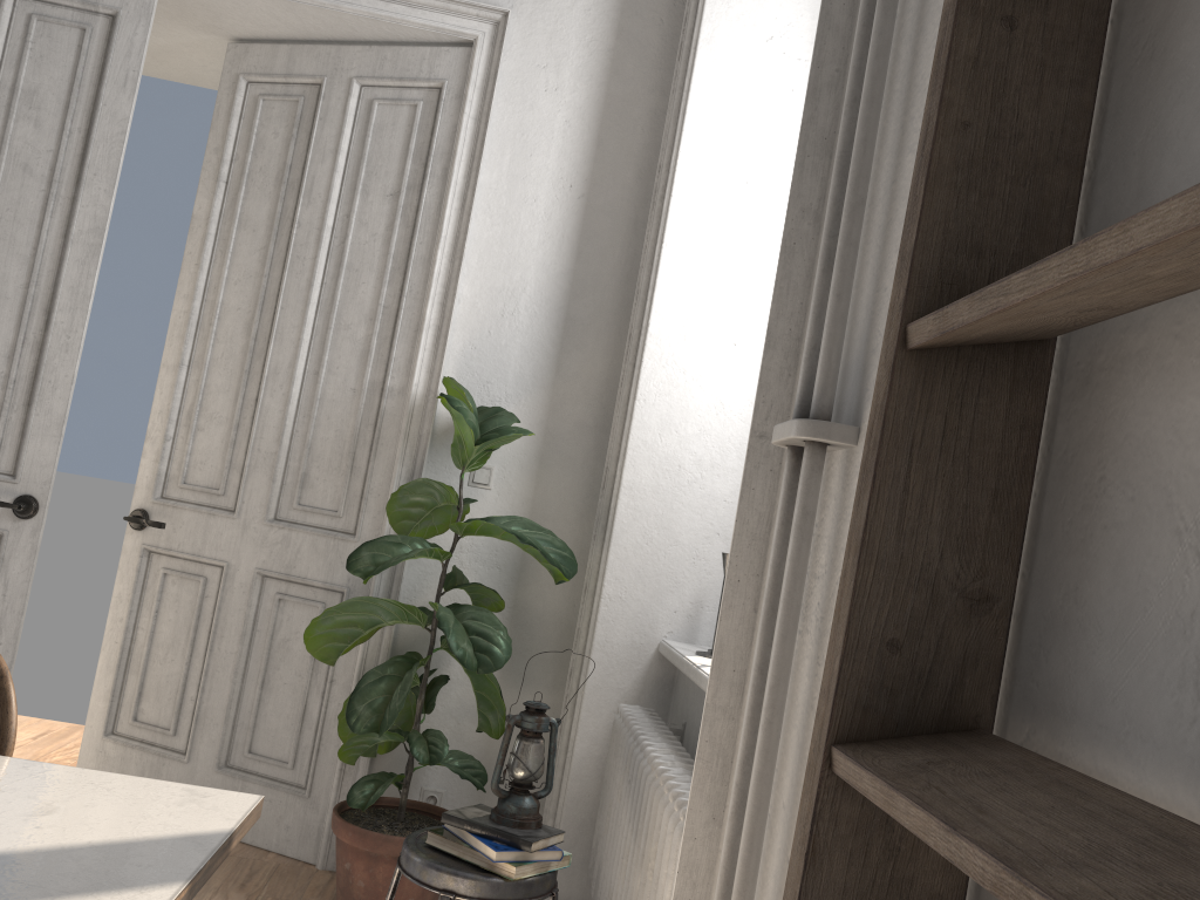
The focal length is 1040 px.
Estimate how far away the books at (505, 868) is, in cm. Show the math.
Endpoints: (426, 837), (568, 866)
Real size ≈ 30.2 cm
Size in pixels = √((568 - 426)² + (866 - 837)²) = 145 px
Depth = focal length · real size / size in pixels = 1040 · 30.2 / 145 = 216.6 cm
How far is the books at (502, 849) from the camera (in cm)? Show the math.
Endpoints: (446, 831), (563, 853)
Real size ≈ 24.8 cm
Size in pixels = √((563 - 446)² + (853 - 831)²) = 119 px
Depth = focal length · real size / size in pixels = 1040 · 24.8 / 119 = 216.7 cm
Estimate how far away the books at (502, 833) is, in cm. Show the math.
Endpoints: (448, 810), (556, 843)
Real size ≈ 23.6 cm
Size in pixels = √((556 - 448)² + (843 - 810)²) = 113 px
Depth = focal length · real size / size in pixels = 1040 · 23.6 / 113 = 217.2 cm
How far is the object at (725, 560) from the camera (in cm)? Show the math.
Endpoints: (729, 553), (701, 656)
Real size ≈ 29.6 cm
Size in pixels = √((729 - 701)² + (656 - 553)²) = 107 px
Depth = focal length · real size / size in pixels = 1040 · 29.6 / 107 = 287.7 cm
